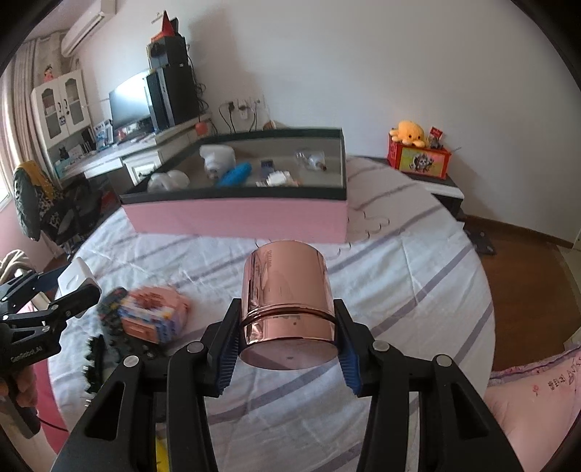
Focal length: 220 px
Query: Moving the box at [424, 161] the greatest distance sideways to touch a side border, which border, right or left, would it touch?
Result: Left.
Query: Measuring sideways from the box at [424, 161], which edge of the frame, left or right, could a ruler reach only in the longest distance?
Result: Left.
